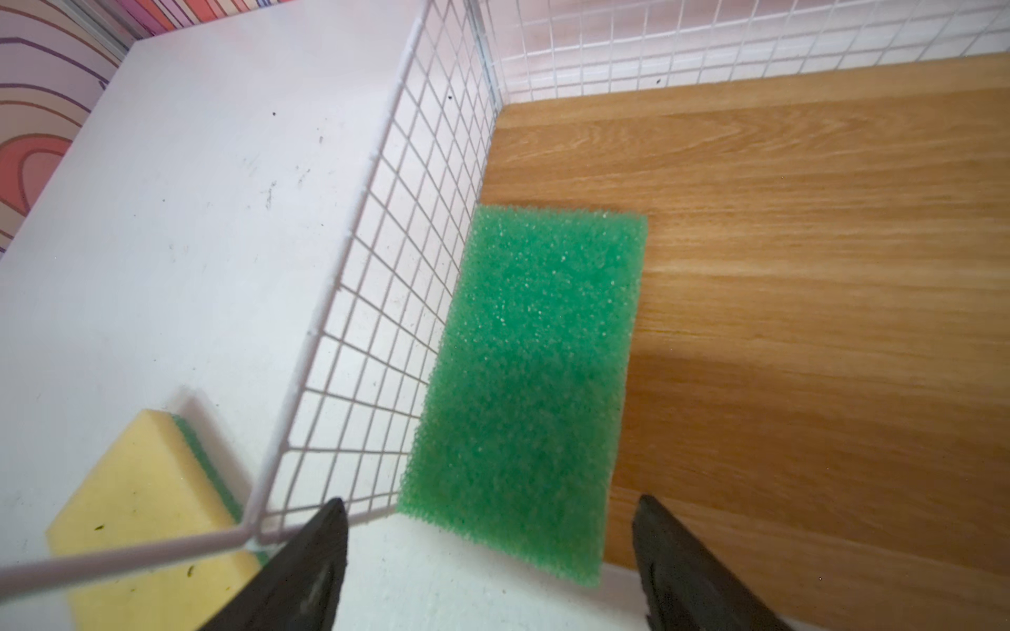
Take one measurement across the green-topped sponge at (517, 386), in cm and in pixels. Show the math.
True span ≈ 6.6 cm
Edges: (432, 374), (624, 401)
Span in pixels = √((624 − 432)² + (401 − 374)²) = 194 px
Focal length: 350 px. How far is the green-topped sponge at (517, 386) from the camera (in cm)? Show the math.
Depth = focal length × true span / span in pixels = 350 × 6.6 / 194 = 11.9 cm
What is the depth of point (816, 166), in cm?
13.7
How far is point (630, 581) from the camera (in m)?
0.122
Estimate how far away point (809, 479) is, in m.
0.107
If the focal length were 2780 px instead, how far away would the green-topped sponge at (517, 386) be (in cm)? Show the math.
Depth = focal length × true span / span in pixels = 2780 × 6.6 / 194 = 94.6 cm
